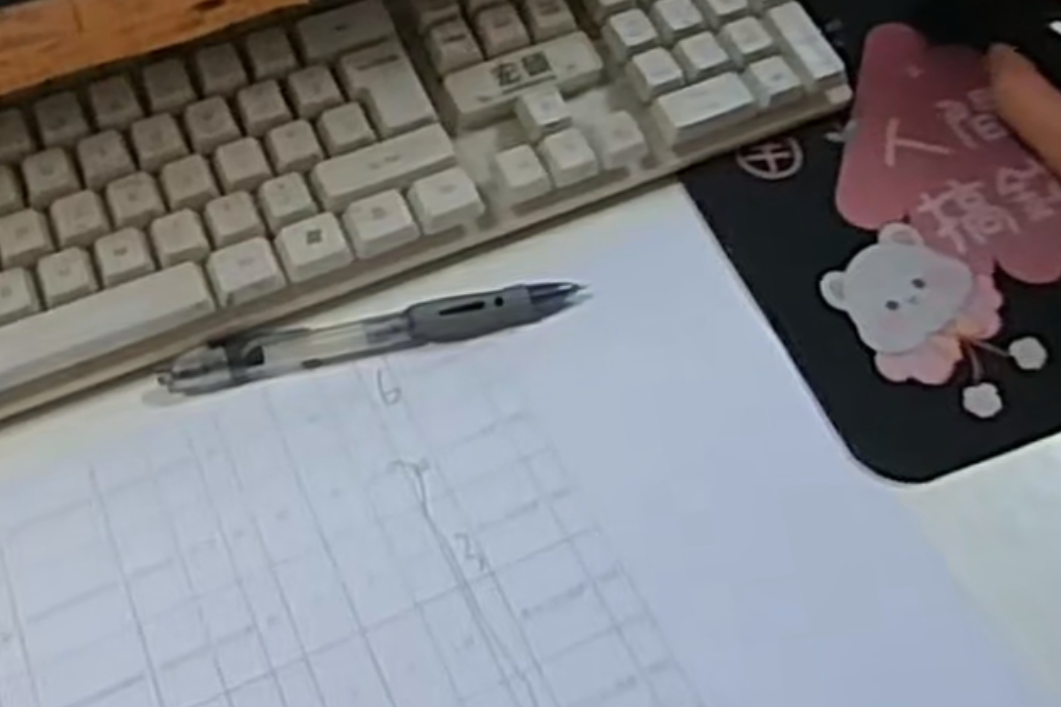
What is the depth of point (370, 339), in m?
0.409
